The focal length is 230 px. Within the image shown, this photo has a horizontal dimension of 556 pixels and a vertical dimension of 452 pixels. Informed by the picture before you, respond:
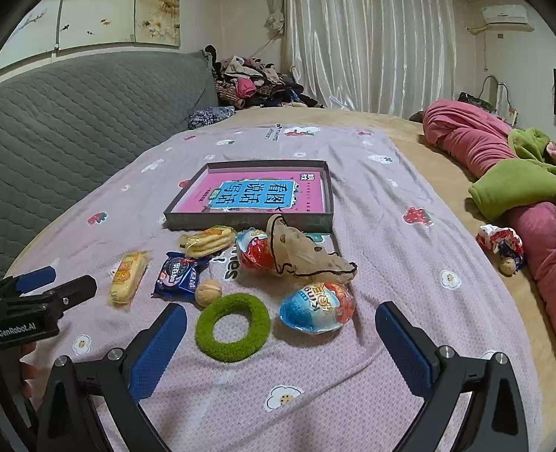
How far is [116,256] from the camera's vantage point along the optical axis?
1.056 ft

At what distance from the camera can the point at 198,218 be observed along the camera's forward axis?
1.239 feet

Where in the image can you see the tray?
(247, 222)

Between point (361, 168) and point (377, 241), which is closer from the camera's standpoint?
point (377, 241)

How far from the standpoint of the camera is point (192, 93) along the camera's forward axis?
49.55 inches

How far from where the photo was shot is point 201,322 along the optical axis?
0.690 feet

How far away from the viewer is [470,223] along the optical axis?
0.359 meters

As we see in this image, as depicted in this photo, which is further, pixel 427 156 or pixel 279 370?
pixel 427 156

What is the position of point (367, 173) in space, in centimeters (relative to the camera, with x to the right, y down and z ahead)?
(22.0, -13.3, 52.0)

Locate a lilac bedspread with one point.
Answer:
(377,209)

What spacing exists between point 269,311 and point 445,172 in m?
0.684

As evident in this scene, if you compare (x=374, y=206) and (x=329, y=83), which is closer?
(x=374, y=206)

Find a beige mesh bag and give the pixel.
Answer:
(302,257)

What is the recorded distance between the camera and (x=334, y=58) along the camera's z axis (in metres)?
1.944

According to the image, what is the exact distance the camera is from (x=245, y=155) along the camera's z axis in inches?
24.74

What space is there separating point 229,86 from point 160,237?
5.934 feet

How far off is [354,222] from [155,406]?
37.6 cm

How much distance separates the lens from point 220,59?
6.787ft

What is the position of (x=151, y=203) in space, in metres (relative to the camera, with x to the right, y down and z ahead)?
(-0.295, -0.057, 0.471)

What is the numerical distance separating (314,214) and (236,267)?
0.470ft
